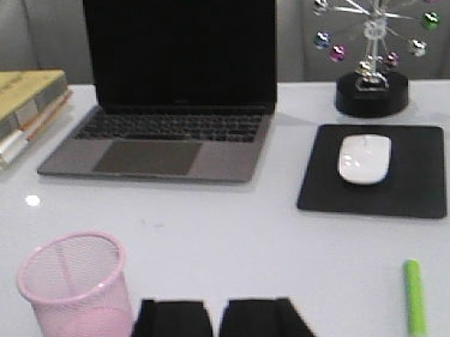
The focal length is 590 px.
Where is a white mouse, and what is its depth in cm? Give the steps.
Pixel: (366, 152)
Edge pixels: (339, 159), (389, 159)
Apparent span = 389 - 339 = 50 px
Actual span ≈ 5.8 cm
Distance = focal length · actual span / apparent span = 590 · 5.8 / 50 = 68.4 cm
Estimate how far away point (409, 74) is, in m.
1.051
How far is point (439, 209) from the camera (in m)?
0.649
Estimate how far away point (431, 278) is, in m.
0.569
